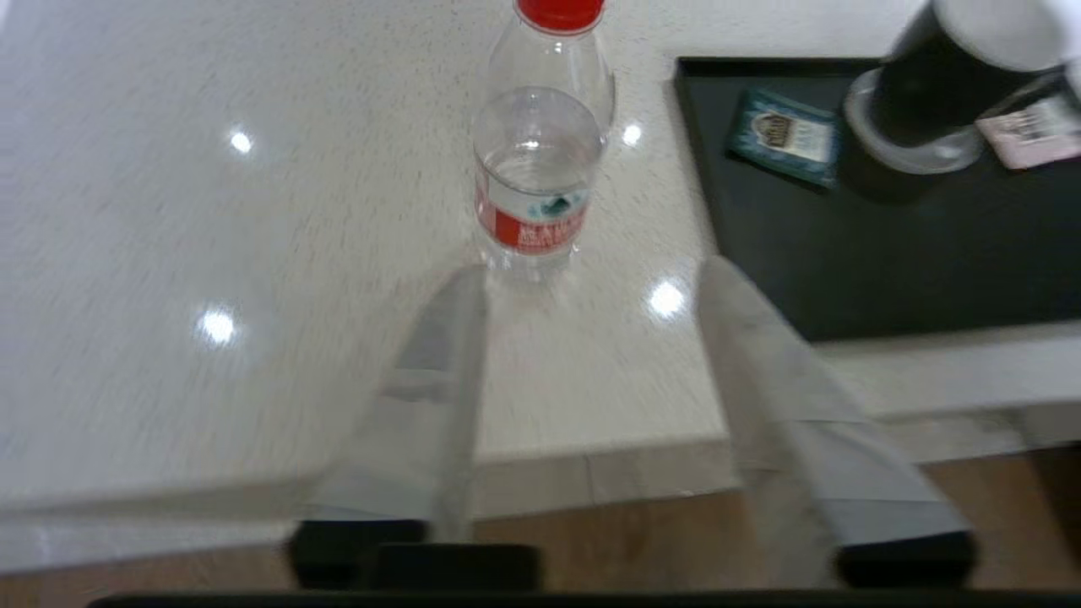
1. If the aim is to nudge the bottle at (542, 119) so it ends up further from the teal packet at (782, 136), should the gripper contact the bottle at (542, 119) on its left or right side from the camera's perspective?
right
2. Would the left-right distance between the bottle at (542, 119) and the teal packet at (782, 136) start shrinking if the bottle at (542, 119) rolled toward the right of the picture?
yes
3. If depth keying removed only the more distant of the teal packet at (782, 136) and the bottle at (542, 119), would the bottle at (542, 119) stay in the picture?
yes
